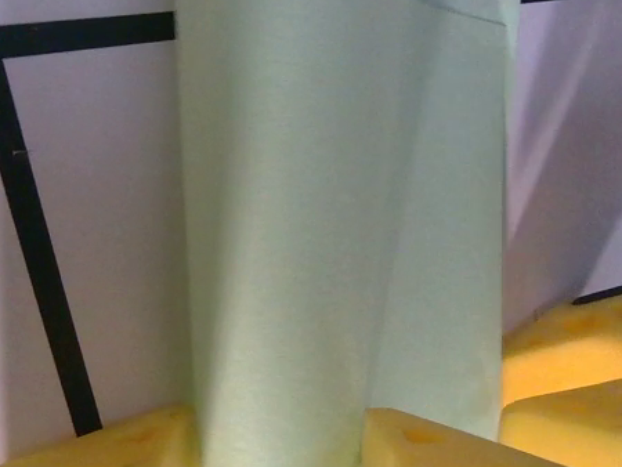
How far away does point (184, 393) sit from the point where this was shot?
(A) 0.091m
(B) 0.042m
(A) 0.091m

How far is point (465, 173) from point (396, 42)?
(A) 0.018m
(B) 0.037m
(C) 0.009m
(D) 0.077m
(B) 0.037m

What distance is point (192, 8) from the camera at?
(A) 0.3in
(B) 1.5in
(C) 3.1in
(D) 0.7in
(C) 3.1in

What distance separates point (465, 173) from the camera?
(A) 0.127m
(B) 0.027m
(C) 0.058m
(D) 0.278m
(A) 0.127m

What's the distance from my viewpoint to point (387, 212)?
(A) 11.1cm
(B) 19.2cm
(A) 11.1cm

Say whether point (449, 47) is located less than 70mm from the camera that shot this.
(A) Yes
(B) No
(B) No

